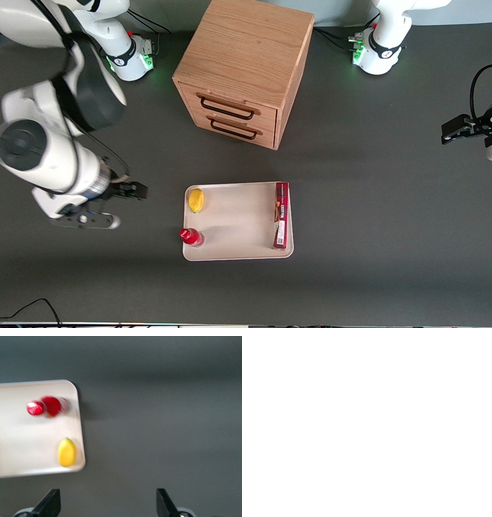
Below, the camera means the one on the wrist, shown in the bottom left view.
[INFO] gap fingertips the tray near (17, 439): 42.6 centimetres
